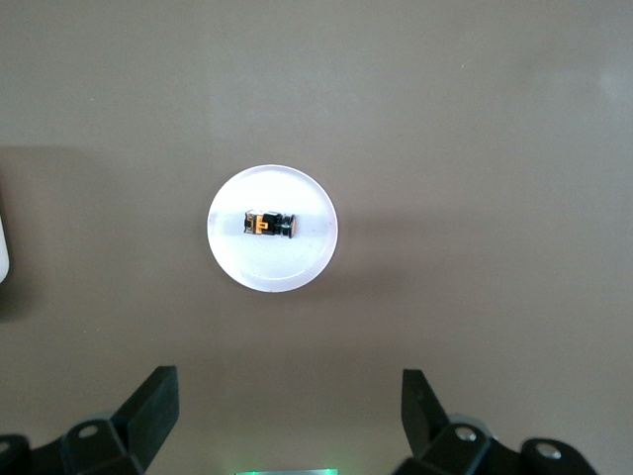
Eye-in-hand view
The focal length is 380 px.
The real-world distance between the switch at (270,223) and the plate at (272,269) is approximately 8.4 cm.
In reality, the plate is 18.8 cm wide.
Along the camera's viewing axis, the switch is 52.3 cm out.
Measured from the camera, the plate is 57.4 cm away.
